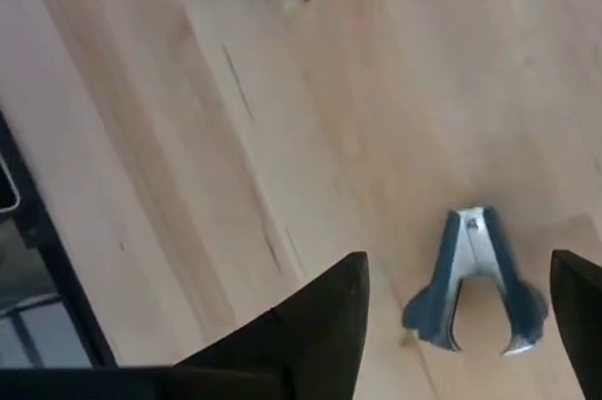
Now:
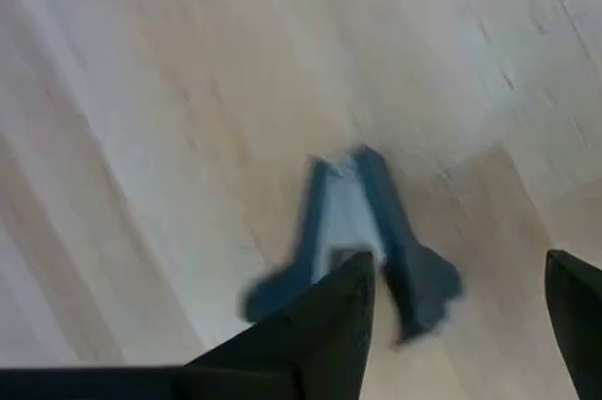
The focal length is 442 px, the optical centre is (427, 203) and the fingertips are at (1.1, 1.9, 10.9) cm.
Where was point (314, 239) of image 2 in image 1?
[447, 271]
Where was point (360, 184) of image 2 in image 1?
[481, 230]
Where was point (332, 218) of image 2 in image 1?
[460, 255]
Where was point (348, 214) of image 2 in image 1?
[477, 256]
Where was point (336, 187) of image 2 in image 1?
[461, 231]
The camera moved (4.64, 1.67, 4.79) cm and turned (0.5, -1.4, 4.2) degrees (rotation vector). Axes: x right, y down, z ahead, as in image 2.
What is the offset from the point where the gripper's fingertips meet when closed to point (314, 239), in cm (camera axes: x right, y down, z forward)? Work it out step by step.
Same point in image 1: (447, 271)
Lens distortion: small
With the camera's turn undone = (447, 271) rotated by (-0.5, 1.4, -4.2) degrees = (463, 273)
Disparity in x = 463 − 314 = 149 px
Pixels from centre = 463 − 427 = 36 px
Depth = (focal length × move right − pixels from centre × move ahead) / disparity = (442 × 4.64 − 36 × 4.79) / 149 = (2050.88 − 172.44) / 149 = 1878.44 / 149 = 12.6 cm
Right of the camera = (x − centre x) × depth / focal length = (314 − 427) × 12.6 / 442 = -3.2 cm
Down from the camera = (y − centre y) × depth / focal length = (239 − 203) × 12.6 / 442 = 1.0 cm
Offset = (right, down, depth) − fingertips = (-3.2, 1.0, 12.6) − (1.1, 1.9, 10.9) = (-4.3, -0.9, 1.7) cm
Between the fingers? no
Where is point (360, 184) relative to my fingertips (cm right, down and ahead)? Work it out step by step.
Same point in image 1: (481, 230)
Lens distortion: small
With the camera's turn undone = (481, 230) rotated by (-0.5, 1.4, -4.2) degrees = (494, 230)
Disparity in x = 494 − 360 = 134 px
Pixels from centre = 494 − 427 = 67 px
Depth = (focal length × move right − pixels from centre × move ahead) / disparity = (442 × 4.64 − 67 × 4.79) / 134 = (2050.88 − 320.93) / 134 = 1729.95 / 134 = 12.9 cm
Right of the camera = (x − centre x) × depth / focal length = (360 − 427) × 12.9 / 442 = -2.0 cm
Down from the camera = (y − centre y) × depth / focal length = (184 − 203) × 12.9 / 442 = -0.6 cm
Offset = (right, down, depth) − fingertips = (-2.0, -0.6, 12.9) − (1.1, 1.9, 10.9) = (-3.1, -2.5, 2.0) cm
Between the fingers? no
